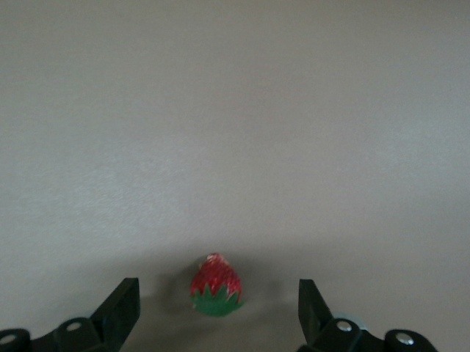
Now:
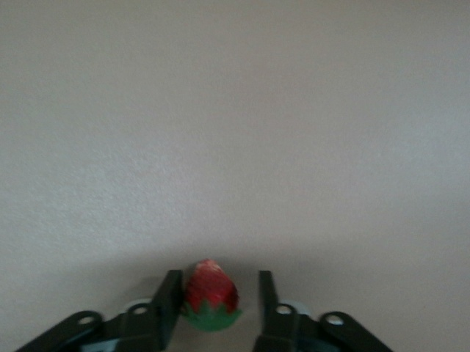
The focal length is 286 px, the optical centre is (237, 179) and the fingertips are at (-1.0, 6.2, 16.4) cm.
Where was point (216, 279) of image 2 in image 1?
[225, 269]
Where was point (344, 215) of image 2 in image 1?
[333, 214]
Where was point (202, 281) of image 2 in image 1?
[212, 271]
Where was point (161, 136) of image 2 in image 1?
[166, 141]
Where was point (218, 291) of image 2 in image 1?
[227, 280]
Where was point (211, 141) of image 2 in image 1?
[211, 145]
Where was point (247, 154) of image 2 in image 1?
[245, 157]
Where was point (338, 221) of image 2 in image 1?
[327, 219]
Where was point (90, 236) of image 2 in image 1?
[103, 232]
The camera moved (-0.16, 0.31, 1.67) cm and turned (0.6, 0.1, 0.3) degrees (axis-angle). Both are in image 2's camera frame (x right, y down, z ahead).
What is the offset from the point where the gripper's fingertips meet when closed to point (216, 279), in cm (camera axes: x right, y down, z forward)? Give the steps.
In image 1: (225, 269)
Lens distortion: small
With the camera's turn undone = (225, 269) rotated by (-0.6, -0.1, -0.3) degrees = (225, 272)
Parallax in x = 225 − 216 = 9 px, too small to triangulate
Estimated depth ≈ 14.9 cm
Right of the camera = (x − centre x) × depth ÷ focal length = (216 − 237) × 14.9 ÷ 286 = -1.1 cm
Down from the camera = (y − centre y) × depth ÷ focal length = (279 − 179) × 14.9 ÷ 286 = 5.2 cm
Offset = (right, down, depth) − fingertips = (-1.1, 5.2, 14.9) − (-1.0, 6.2, 16.4) = (-0.1, -1.0, -1.5) cm
Would the fingertips close on that exact spot? maybe
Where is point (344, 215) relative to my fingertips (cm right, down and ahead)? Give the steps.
In image 1: (333, 214)
Lens distortion: small
With the camera's turn undone = (333, 214) rotated by (-0.6, -0.1, -0.3) degrees = (333, 217)
Parallax in x = 333 − 344 = -11 px
Pixels from centre = 333 − 237 = 96 px
Depth = (focal length × move right − pixels from centre × move ahead) ÷ parallax = (286 × (-0.16) − 96 × 1.67) ÷ (-11) = (-45.76 − 160.32) ÷ (-11) = -206.08 ÷ (-11) = 18.7 cm
Right of the camera = (x − centre x) × depth ÷ focal length = (344 − 237) × 18.7 ÷ 286 = 7.0 cm
Down from the camera = (y − centre y) × depth ÷ focal length = (215 − 179) × 18.7 ÷ 286 = 2.4 cm
Offset = (right, down, depth) − fingertips = (7.0, 2.4, 18.7) − (-1.0, 6.2, 16.4) = (8.0, -3.8, 2.3) cm
Would the fingertips close on that exact spot? no
